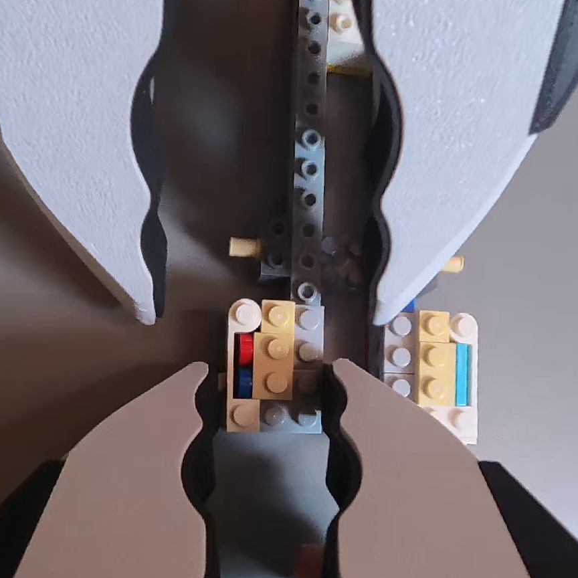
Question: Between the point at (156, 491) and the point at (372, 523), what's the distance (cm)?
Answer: approximately 3.5 cm

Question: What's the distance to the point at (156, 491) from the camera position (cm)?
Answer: approximately 8.2 cm

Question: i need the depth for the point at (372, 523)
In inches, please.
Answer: approximately 3.0 in

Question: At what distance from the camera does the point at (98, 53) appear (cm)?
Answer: approximately 8.7 cm

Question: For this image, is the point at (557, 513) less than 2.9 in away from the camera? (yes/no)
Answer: no

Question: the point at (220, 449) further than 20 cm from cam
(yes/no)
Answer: no

